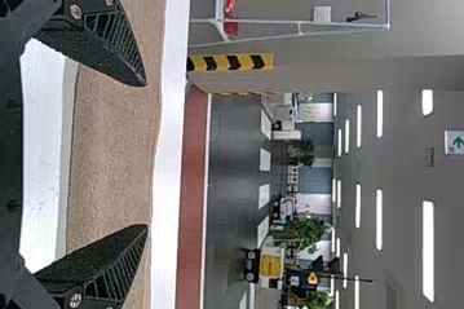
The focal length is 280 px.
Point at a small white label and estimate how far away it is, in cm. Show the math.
Location: (458, 137)
Endpoints: (458, 131), (458, 154)
Size in the image = 154 - 131 = 23 px
Physical size: about 22.4 cm
Depth = focal length * physical size / size in the image = 280 * 22.4 / 23 = 272.7 cm
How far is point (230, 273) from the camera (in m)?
4.238
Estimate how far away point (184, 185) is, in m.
2.596
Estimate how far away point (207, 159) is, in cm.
316.0
